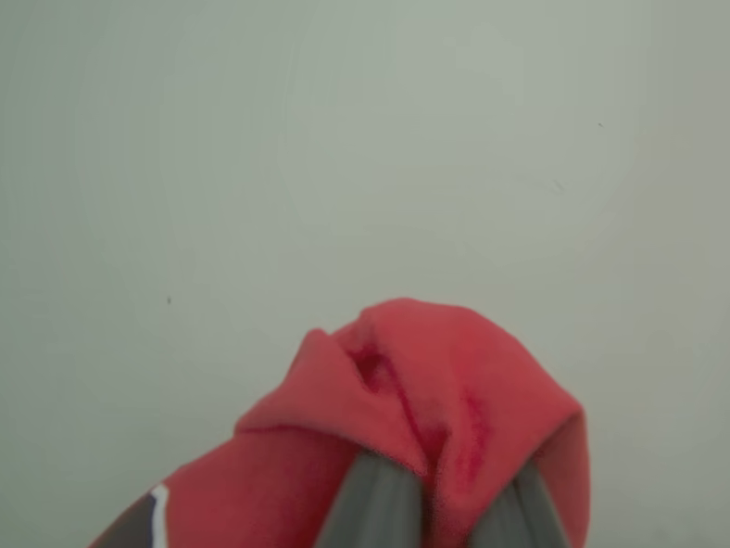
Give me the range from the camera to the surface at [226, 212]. approximately 53.1 cm
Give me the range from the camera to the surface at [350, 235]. approximately 53.6 cm
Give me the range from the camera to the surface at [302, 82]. approximately 50.9 cm
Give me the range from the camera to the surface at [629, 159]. approximately 52.6 cm
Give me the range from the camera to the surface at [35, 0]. approximately 48.2 cm
